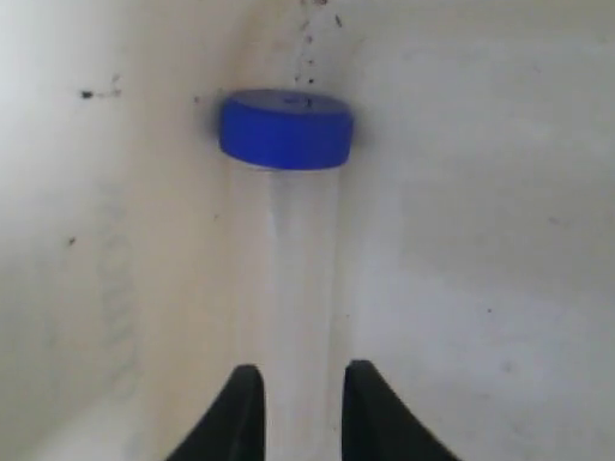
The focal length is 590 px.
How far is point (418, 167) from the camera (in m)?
0.15
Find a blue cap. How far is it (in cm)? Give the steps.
Position in the image: (284, 128)
Opposite edges: (217, 125), (352, 134)
Size in the image = √((352 − 217)² + (134 − 125)²) = 135 px
Physical size ≈ 3.4 cm
Distance = focal length × physical size ÷ size in the image = 590 × 3.4 ÷ 135 = 14.9 cm
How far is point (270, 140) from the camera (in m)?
0.14
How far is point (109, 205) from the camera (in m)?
0.13
